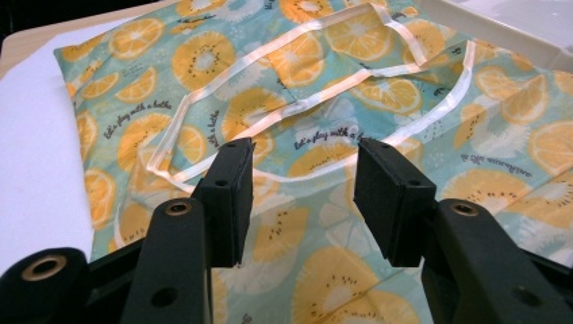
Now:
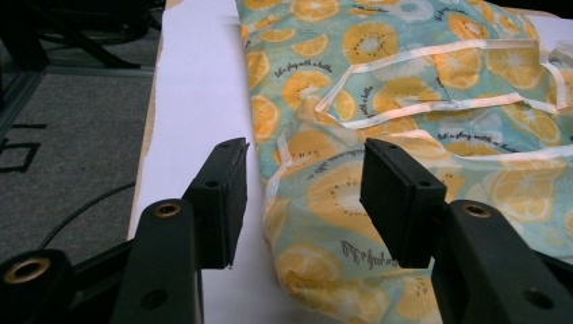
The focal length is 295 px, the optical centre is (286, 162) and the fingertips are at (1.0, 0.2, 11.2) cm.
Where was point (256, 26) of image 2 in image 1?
[81, 80]
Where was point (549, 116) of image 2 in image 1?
[407, 78]
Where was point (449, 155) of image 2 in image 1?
[275, 190]
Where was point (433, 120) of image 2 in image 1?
[288, 127]
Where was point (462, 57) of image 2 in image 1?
[298, 47]
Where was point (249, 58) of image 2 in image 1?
[79, 124]
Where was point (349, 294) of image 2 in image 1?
out of view
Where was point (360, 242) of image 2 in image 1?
out of view
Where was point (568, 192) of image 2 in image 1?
[438, 166]
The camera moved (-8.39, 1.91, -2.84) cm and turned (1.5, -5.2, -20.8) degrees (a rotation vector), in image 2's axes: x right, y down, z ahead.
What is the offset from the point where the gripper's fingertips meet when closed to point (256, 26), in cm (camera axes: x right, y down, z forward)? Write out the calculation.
Match in image 1: (81, 80)
Lens distortion: small
Corrected for the turn = (81, 80) rotated by (-1.5, 5.2, 20.8) degrees = (157, 33)
Parallax in x = 157 − 256 = -99 px
Pixels from centre = 157 − 286 = -129 px
Depth = (focal length × move right − pixels from centre × move ahead) / parallax = (295 × (-8.39) − (-129) × (-2.84)) / (-99) = (-2475.05 − 366.36) / (-99) = -2841.41 / (-99) = 28.7 cm
Right of the camera = (x − centre x) × depth / focal length = (256 − 286) × 28.7 / 295 = -2.9 cm
Down from the camera = (y − centre y) × depth / focal length = (26 − 162) × 28.7 / 295 = -13.2 cm
Offset = (right, down, depth) − fingertips = (-2.9, -13.2, 28.7) − (1.0, 0.2, 11.2) = (-3.9, -13.4, 17.5) cm
Would the fingertips close on that exact spot? no
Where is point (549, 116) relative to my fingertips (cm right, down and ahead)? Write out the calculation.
Match in image 1: (407, 78)
Lens distortion: small
Corrected for the turn = (407, 78) rotated by (-1.5, 5.2, 20.8) degrees = (460, 138)
Parallax in x = 460 − 549 = -89 px
Pixels from centre = 460 − 286 = 174 px
Depth = (focal length × move right − pixels from centre × move ahead) / parallax = (295 × (-8.39) − 174 × (-2.84)) / (-89) = (-2475.05 − (-494.16)) / (-89) = -1980.89 / (-89) = 22.3 cm
Right of the camera ≈ 20.1 cm
Down from the camera ≈ -3.5 cm
Offset = (right, down, depth) − fingertips = (20.1, -3.5, 22.3) − (1.0, 0.2, 11.2) = (19.1, -3.7, 11.1) cm
Would the fingertips close on that exact spot? no
